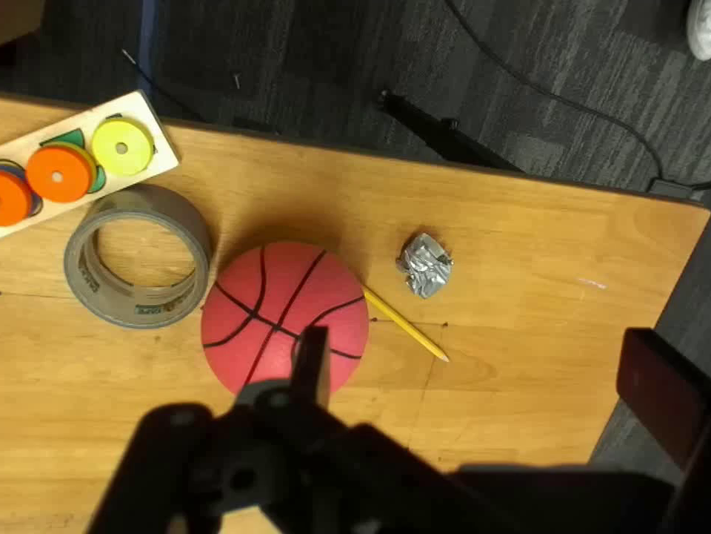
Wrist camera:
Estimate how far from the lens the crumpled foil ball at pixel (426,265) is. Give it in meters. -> approximately 0.445 meters
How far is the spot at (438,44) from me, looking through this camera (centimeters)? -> approximately 126.5 centimeters
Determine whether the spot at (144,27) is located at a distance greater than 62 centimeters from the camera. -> yes
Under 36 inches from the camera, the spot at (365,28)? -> no
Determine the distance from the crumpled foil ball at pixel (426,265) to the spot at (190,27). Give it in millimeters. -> approximately 969 millimeters
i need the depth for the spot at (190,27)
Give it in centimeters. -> approximately 116.5 centimeters
